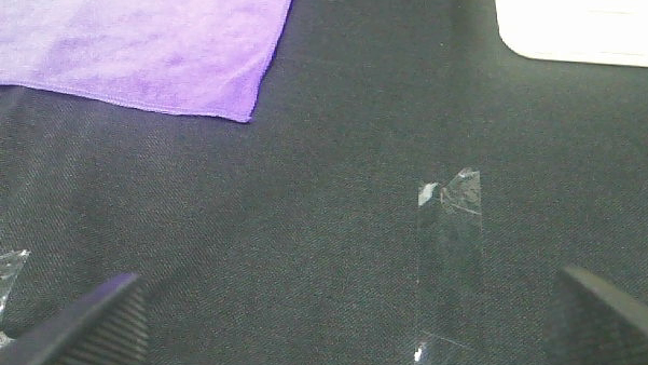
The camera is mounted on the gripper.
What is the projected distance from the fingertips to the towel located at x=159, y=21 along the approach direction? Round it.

Still 39 cm.

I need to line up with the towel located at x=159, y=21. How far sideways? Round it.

Estimate: 15 cm to the left.

